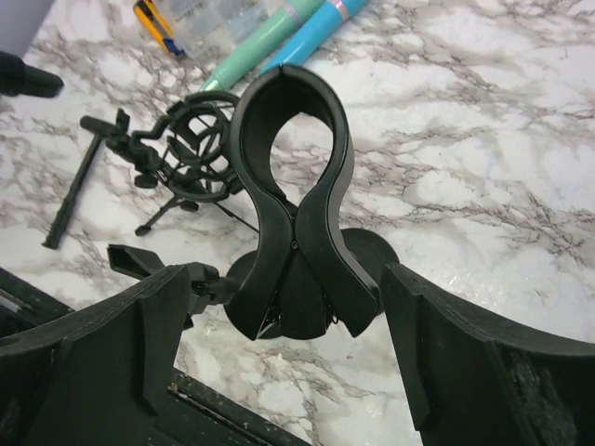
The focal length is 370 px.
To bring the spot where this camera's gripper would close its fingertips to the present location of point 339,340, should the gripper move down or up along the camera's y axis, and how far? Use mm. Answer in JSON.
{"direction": "down", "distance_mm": 116}

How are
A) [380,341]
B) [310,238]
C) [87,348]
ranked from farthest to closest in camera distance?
1. [380,341]
2. [310,238]
3. [87,348]

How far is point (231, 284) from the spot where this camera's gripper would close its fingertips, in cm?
16.0

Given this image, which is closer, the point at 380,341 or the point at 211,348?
the point at 380,341

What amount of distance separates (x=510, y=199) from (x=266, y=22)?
390 millimetres

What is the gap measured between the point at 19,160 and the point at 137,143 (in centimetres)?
40.9

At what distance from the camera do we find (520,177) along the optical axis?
423 millimetres

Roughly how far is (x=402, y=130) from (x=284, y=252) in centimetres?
38.5

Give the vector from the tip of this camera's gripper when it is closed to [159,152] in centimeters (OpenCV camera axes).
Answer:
(-11.5, -8.2, 16.3)

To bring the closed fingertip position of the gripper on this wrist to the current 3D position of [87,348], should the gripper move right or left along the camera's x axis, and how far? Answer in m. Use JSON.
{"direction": "left", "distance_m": 0.039}

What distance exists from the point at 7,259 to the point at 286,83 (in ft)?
2.01

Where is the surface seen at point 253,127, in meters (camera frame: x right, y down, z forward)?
(-0.018, -0.037, 0.139)

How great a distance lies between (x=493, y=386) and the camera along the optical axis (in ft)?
0.21

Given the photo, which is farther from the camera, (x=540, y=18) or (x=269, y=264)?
(x=540, y=18)

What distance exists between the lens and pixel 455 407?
0.267 ft

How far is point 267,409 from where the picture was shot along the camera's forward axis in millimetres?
428

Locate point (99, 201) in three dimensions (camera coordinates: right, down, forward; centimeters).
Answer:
(-29.5, -3.5, 53.2)

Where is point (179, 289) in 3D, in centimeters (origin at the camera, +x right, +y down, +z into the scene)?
(-4.4, 2.4, 13.5)

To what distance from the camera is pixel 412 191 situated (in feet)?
1.46

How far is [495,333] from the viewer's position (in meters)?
0.08

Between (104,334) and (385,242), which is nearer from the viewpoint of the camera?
(104,334)

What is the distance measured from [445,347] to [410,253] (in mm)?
358

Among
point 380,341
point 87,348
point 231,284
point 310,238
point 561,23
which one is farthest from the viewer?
point 561,23

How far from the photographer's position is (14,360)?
2.28 inches

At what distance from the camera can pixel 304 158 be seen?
481mm

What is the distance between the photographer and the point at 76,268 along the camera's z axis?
0.52 metres
